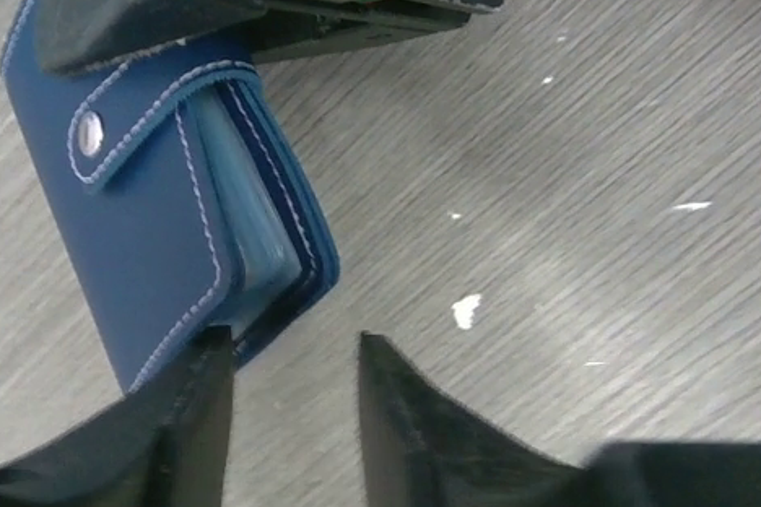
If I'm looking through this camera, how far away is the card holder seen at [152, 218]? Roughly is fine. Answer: Approx. 14 cm
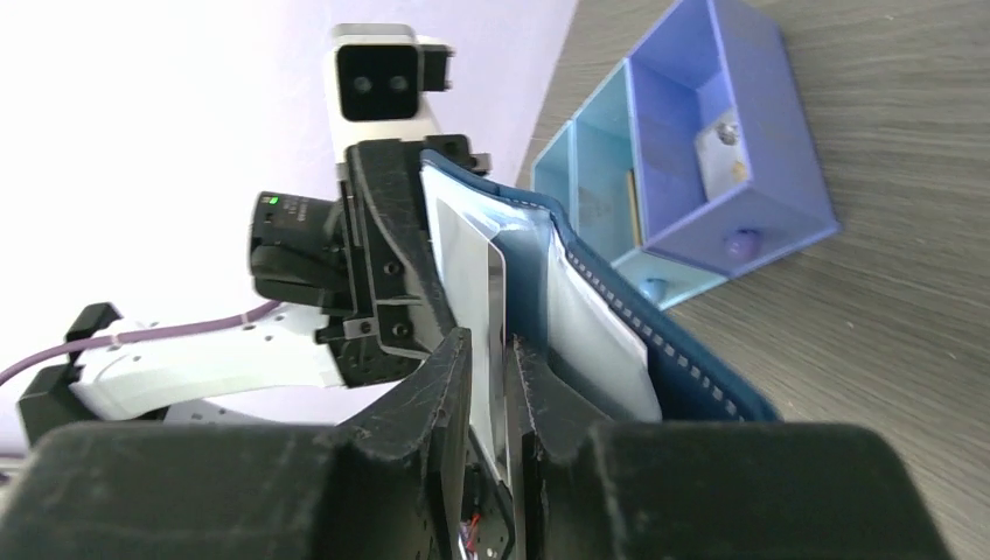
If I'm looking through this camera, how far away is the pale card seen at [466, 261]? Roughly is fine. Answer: Approx. 15 cm
